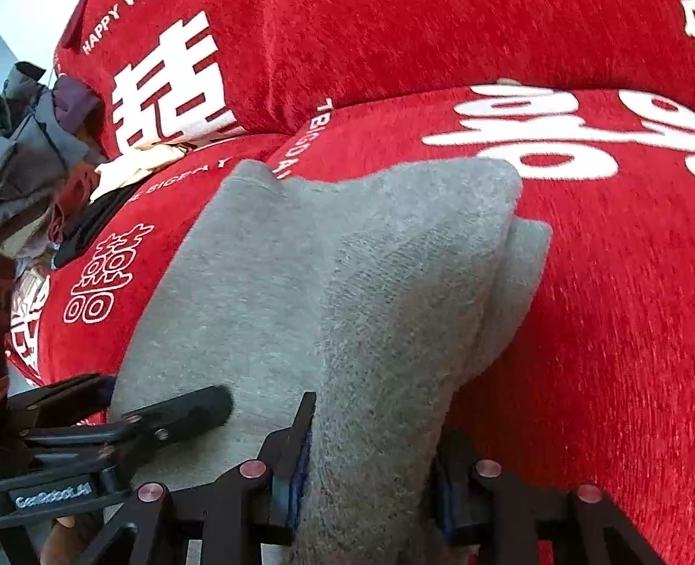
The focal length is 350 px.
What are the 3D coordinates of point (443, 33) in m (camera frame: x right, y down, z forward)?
(0.102, -0.291, 0.313)

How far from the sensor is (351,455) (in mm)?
81

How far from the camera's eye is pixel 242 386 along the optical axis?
0.476 feet

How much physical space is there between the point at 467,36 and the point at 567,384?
375mm

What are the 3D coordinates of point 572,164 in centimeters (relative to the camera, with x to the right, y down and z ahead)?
(17.0, -9.6, 21.6)

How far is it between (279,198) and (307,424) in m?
0.169

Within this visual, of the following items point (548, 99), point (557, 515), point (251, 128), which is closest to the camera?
point (557, 515)

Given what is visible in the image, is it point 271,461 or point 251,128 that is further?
point 251,128

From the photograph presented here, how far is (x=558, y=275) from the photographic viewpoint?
0.163 m

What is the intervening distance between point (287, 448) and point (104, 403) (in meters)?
0.154

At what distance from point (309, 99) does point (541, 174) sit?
36.8 centimetres

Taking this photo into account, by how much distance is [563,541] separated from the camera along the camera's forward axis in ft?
0.172

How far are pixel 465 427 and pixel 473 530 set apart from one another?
84mm

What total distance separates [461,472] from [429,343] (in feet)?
0.129

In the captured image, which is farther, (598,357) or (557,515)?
(598,357)

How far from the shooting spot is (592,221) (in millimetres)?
176

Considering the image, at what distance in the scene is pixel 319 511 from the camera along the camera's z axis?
0.231ft

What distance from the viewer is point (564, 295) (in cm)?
15.4

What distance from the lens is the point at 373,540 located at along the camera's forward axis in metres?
0.068

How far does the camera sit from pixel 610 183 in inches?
7.50

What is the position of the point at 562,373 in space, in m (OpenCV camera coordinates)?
(0.098, 0.040, 0.133)

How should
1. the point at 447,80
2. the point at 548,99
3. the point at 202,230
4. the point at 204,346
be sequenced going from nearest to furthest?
the point at 204,346
the point at 202,230
the point at 548,99
the point at 447,80

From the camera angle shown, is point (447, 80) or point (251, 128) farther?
point (251, 128)
